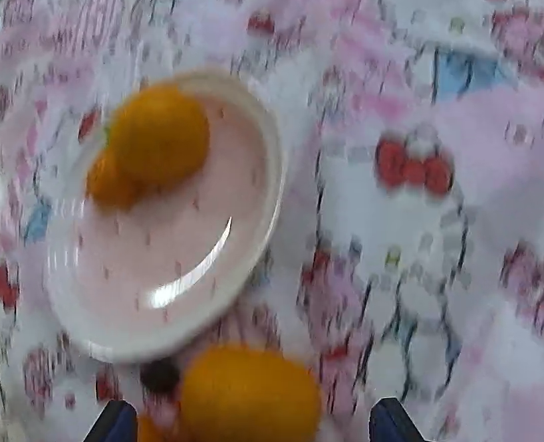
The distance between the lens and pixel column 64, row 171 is 32.9 centimeters.
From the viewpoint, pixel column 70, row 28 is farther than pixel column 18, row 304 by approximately 12.0 centimeters.
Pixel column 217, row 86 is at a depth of 26.3 centimeters.
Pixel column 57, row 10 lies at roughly 42.5 centimeters from the camera.
